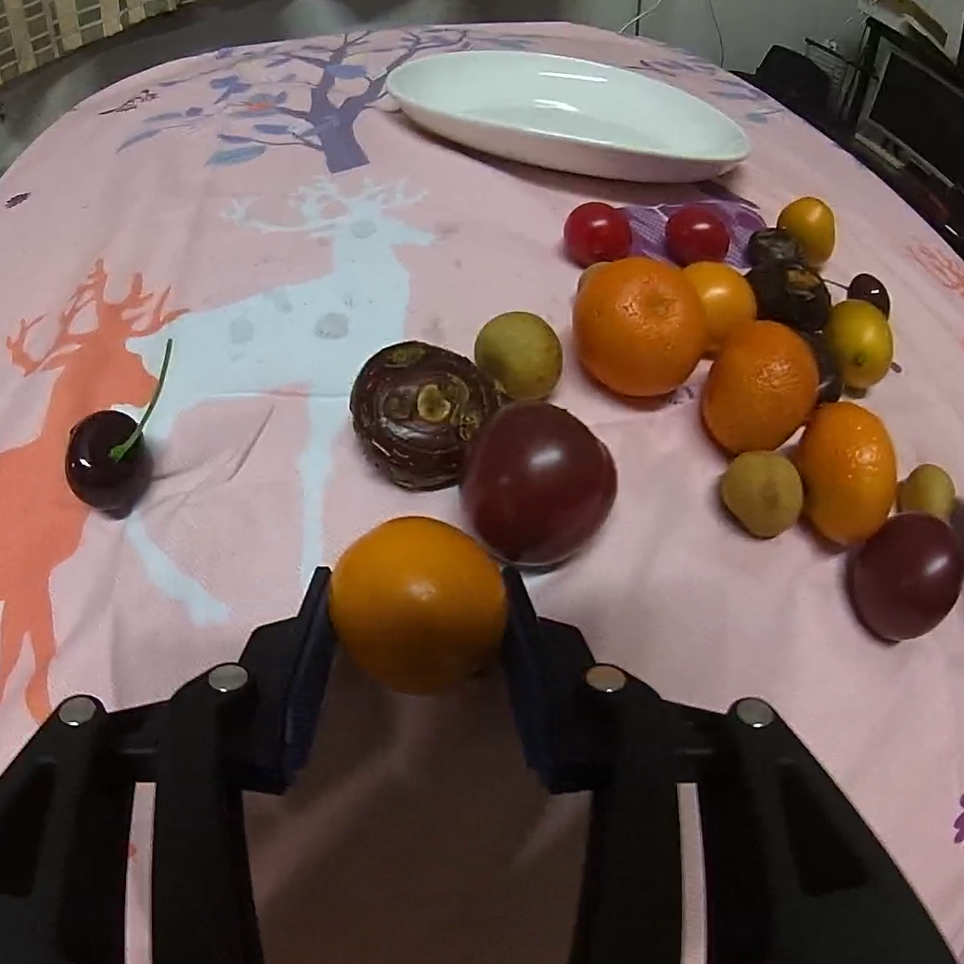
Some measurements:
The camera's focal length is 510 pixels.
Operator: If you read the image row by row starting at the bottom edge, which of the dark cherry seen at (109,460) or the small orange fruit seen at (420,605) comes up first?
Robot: The small orange fruit.
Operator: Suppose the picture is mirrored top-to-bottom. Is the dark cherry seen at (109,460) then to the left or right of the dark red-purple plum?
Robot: Left.
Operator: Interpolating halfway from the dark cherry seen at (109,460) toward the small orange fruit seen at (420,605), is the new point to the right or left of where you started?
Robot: Right.
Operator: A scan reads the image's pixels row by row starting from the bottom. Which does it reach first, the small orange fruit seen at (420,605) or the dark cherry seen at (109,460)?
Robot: The small orange fruit.
